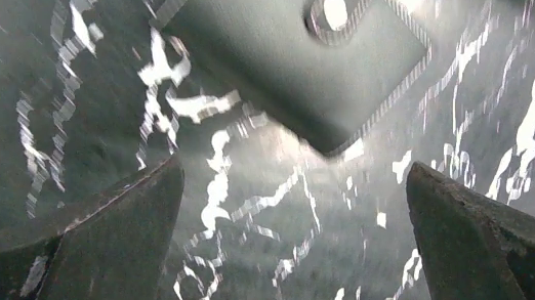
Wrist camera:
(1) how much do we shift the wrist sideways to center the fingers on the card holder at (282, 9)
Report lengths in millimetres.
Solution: 5 mm left.
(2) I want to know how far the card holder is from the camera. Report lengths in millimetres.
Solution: About 180 mm.
